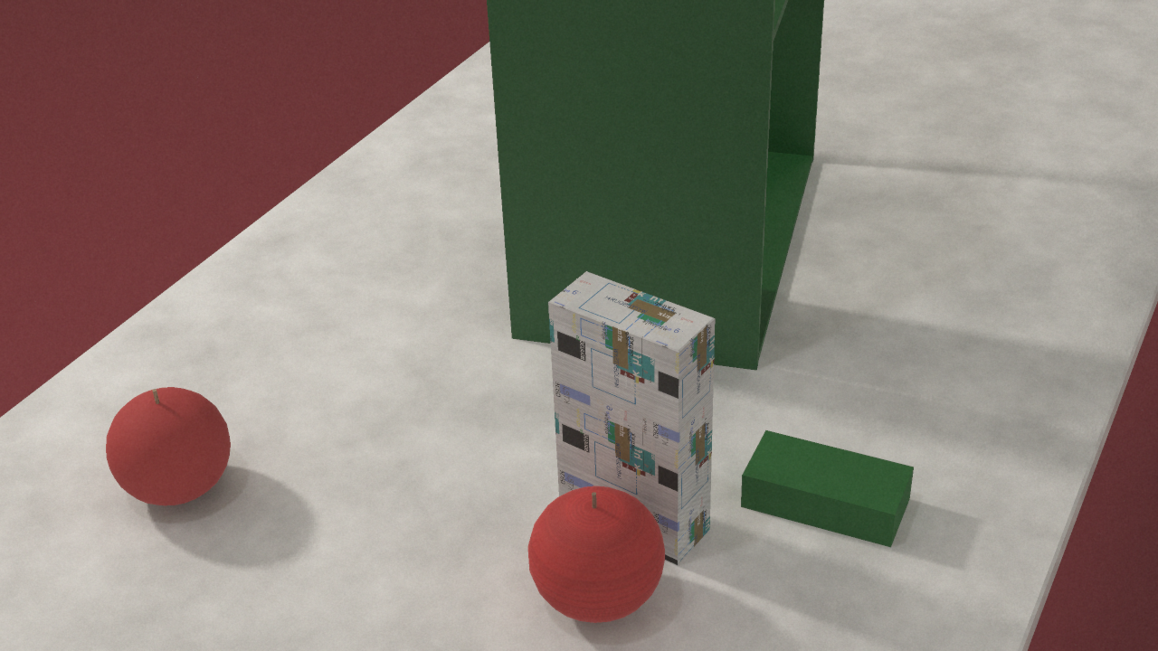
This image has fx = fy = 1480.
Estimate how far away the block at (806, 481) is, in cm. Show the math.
True size ≈ 10.0 cm
Edges: (746, 465), (905, 508)
Apparent size = √((905 - 746)² + (508 - 465)²) = 165 px
Distance = focal length × true size / apparent size = 1480 × 10.0 / 165 = 89.7 cm
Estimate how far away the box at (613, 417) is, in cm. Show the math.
True size ≈ 9.6 cm
Edges: (554, 416), (712, 420)
Apparent size = √((712 - 554)² + (420 - 416)²) = 158 px
Distance = focal length × true size / apparent size = 1480 × 9.6 / 158 = 89.9 cm
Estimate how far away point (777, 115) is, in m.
1.270
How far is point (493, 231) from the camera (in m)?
1.213
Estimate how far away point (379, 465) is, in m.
0.982
